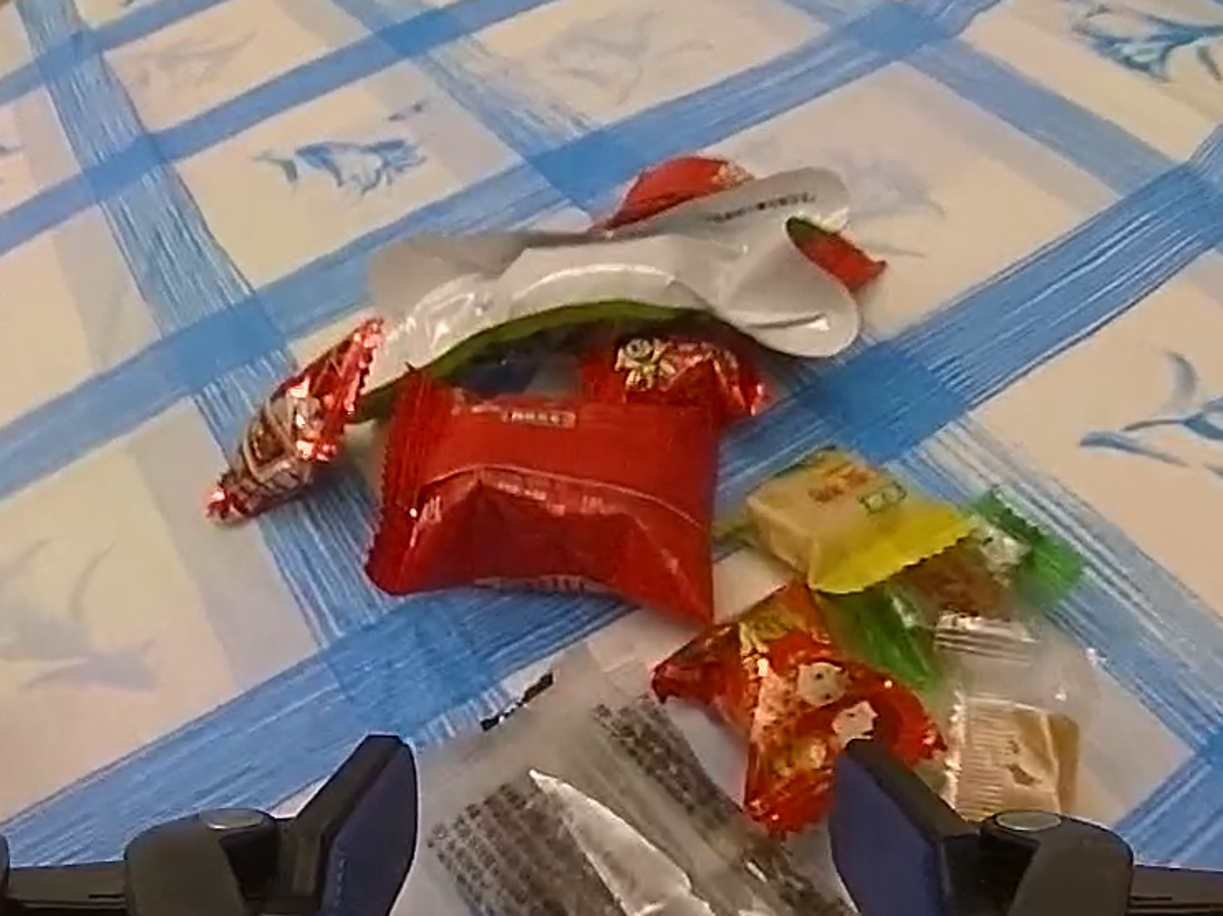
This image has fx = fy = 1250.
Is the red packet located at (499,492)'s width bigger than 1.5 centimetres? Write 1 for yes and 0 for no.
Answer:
1
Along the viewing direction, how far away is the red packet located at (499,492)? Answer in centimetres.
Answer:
22.1
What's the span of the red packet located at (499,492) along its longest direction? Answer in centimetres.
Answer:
6.1
